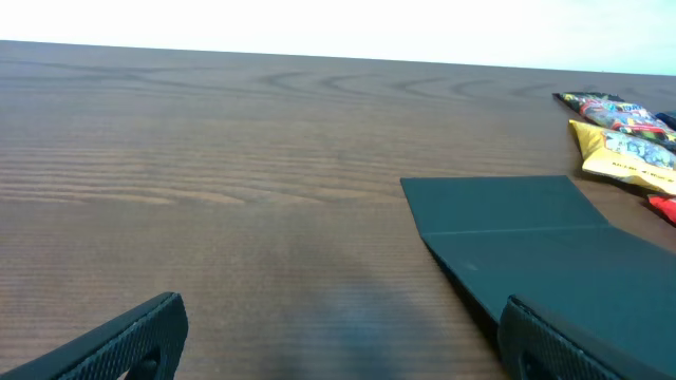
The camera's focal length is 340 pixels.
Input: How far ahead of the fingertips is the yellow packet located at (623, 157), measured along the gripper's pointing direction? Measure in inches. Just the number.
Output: 10.9
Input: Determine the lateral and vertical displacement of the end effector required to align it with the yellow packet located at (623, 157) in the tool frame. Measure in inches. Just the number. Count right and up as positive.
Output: 12.1, -2.3
